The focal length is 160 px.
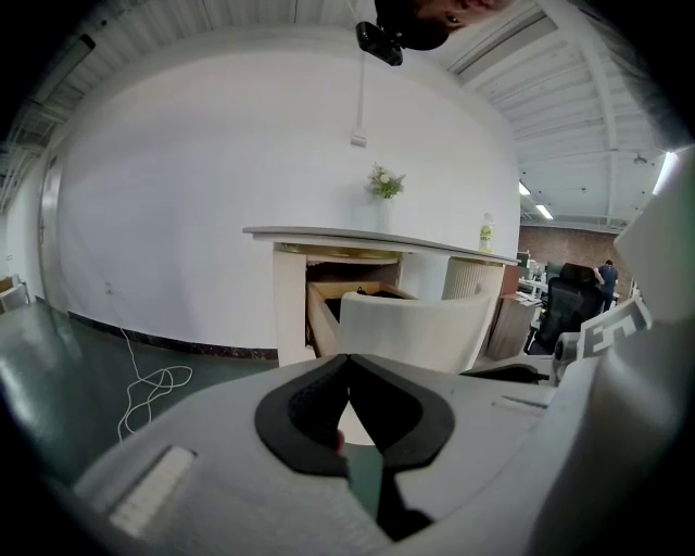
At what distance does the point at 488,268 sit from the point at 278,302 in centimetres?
81.1

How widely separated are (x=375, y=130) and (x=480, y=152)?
3.245ft

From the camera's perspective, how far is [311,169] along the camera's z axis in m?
0.720

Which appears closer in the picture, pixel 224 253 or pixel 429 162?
pixel 224 253

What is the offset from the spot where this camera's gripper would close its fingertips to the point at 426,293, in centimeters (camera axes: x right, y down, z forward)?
(51.4, 6.1, 91.1)

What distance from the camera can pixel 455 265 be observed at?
675mm

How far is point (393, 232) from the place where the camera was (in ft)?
2.912

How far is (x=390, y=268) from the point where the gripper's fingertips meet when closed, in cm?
35.7

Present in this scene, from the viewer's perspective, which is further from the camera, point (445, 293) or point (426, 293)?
point (426, 293)

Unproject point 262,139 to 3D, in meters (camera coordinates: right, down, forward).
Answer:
(-0.425, -0.685, 0.619)

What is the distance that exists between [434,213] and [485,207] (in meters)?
0.602

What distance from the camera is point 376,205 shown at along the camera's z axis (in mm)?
837

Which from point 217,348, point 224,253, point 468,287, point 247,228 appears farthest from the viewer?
point 217,348

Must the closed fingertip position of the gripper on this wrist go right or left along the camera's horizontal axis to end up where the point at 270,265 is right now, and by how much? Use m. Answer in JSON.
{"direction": "left", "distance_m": 0.394}

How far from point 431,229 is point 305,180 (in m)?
0.788

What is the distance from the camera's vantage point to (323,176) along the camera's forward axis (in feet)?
2.431

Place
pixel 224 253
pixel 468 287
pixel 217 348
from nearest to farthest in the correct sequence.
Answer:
pixel 468 287 → pixel 224 253 → pixel 217 348

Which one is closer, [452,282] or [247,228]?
[247,228]

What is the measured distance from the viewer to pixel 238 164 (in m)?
0.620

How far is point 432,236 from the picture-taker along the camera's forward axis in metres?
0.956

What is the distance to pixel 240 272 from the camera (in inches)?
29.41

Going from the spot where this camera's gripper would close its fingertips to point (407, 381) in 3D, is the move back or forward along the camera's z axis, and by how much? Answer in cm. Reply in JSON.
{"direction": "back", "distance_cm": 4.3}

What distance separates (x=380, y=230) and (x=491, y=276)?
55.3 cm

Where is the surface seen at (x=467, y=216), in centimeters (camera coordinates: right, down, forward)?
(87.6, -43.9, 100.2)

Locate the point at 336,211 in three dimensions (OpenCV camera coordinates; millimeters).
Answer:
(-58, -332, 795)

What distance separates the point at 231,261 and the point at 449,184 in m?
1.392

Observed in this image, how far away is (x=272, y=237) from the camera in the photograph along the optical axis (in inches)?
10.66
